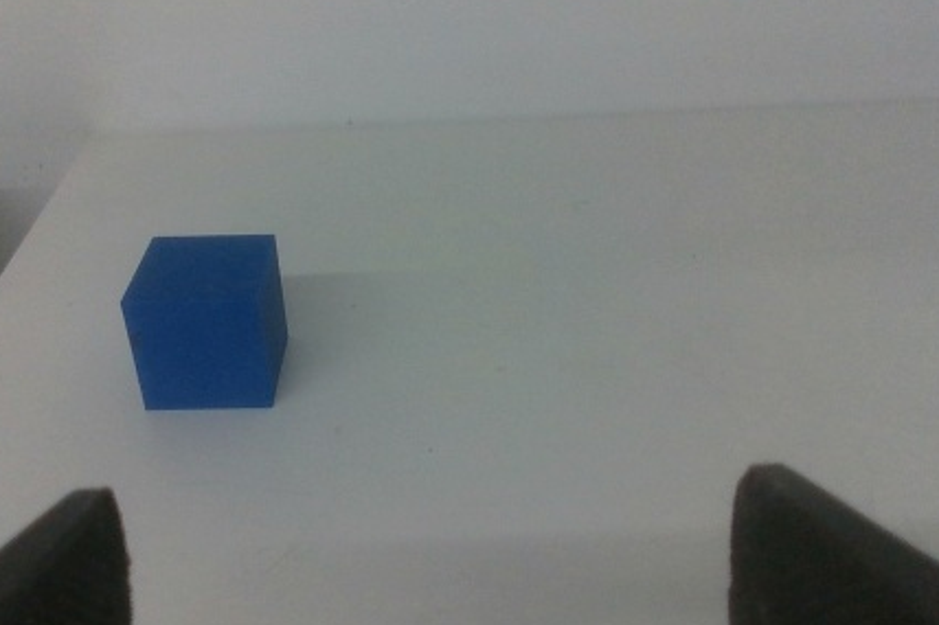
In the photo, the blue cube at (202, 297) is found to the left of the gripper.
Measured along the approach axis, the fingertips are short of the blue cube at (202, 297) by 0.24 meters.
